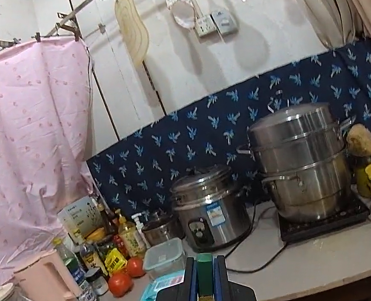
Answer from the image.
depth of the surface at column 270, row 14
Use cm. roughly 105.8 cm
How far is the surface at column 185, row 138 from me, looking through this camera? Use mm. roughly 1120 mm
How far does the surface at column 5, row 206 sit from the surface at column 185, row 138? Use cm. roughly 76.8 cm
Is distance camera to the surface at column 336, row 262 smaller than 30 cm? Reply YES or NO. NO
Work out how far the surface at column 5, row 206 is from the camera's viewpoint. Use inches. roughly 30.3 in
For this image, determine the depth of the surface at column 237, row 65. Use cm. roughly 113.1 cm
